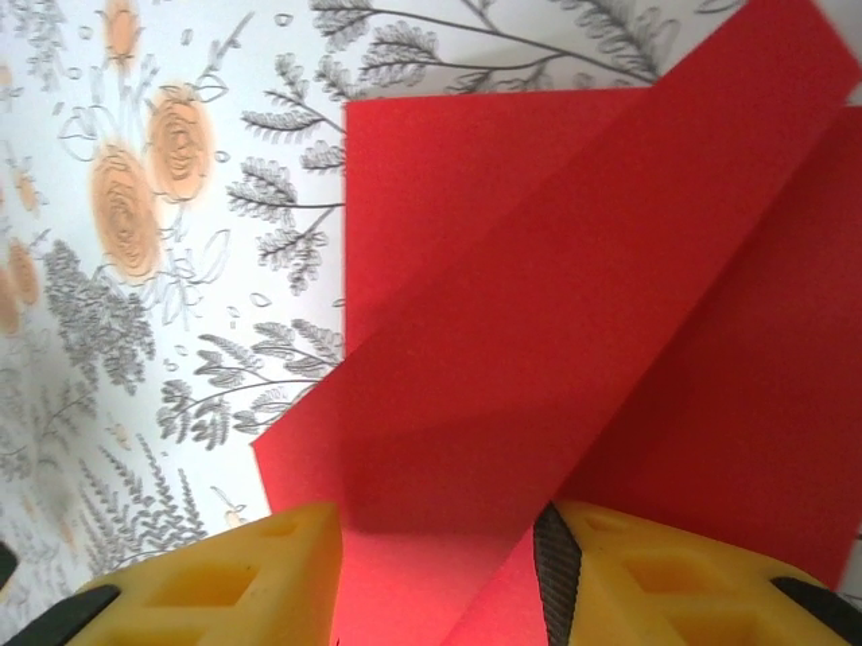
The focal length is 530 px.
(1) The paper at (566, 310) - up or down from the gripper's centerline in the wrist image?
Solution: Up.
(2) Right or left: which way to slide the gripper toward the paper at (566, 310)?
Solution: Right.
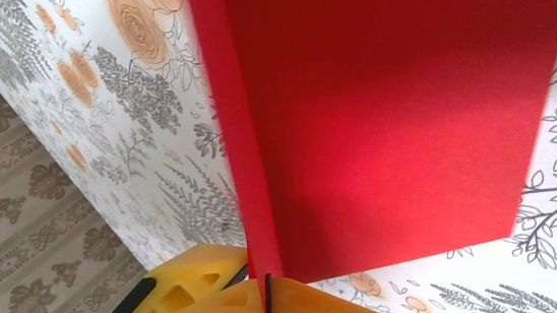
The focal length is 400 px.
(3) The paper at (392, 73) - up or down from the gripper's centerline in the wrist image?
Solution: Up.
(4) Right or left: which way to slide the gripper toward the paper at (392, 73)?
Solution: Right.
